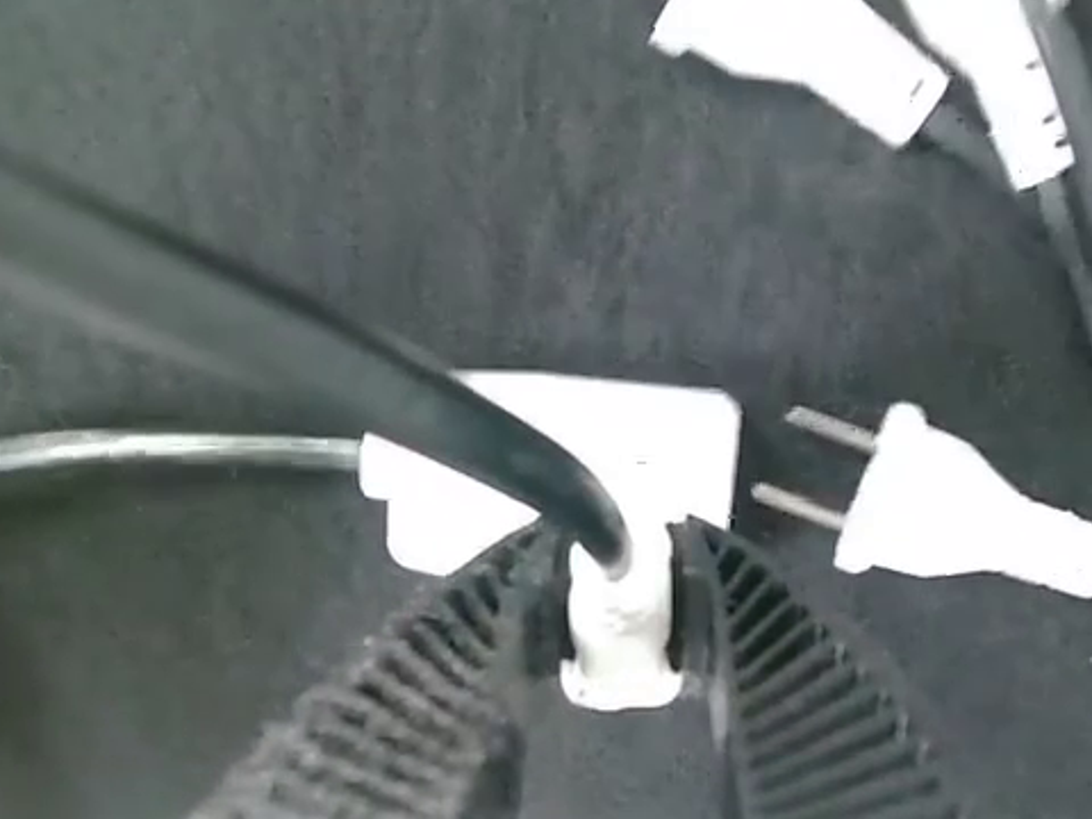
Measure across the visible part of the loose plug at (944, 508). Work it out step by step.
Real size ~ 2.1 cm
Edges: (905, 572), (980, 452)
Size in the image = sqrt((980 - 905)**2 + (572 - 452)**2) = 142 px
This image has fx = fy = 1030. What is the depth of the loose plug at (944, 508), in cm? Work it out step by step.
Distance = focal length * real size / size in the image = 1030 * 2.1 / 142 = 15.2 cm
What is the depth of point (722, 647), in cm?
10.6
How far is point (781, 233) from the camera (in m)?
0.15
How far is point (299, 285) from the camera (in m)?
0.16
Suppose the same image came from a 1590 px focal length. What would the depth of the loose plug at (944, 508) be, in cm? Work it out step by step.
Distance = focal length * real size / size in the image = 1590 * 2.1 / 142 = 23.5 cm
